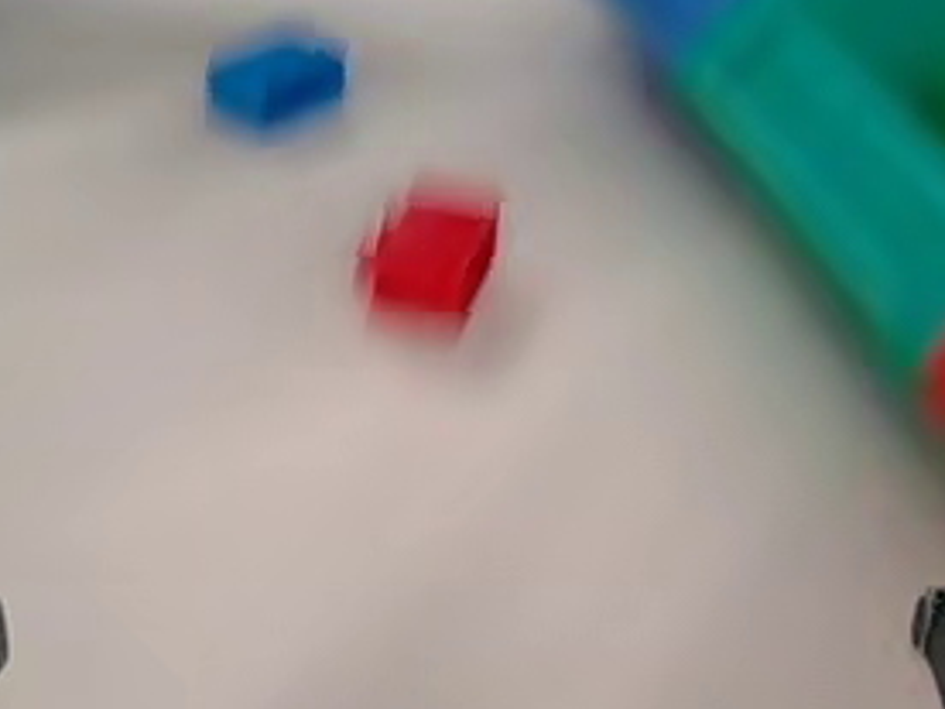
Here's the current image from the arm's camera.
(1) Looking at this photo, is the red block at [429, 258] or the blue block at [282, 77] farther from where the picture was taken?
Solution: the blue block
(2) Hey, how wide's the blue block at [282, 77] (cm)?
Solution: around 2.3 centimetres
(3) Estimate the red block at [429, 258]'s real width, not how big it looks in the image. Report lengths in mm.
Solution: around 25 millimetres
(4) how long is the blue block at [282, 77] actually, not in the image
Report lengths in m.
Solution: around 0.037 metres
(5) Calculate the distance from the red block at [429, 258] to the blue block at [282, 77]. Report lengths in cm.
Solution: around 9.2 centimetres
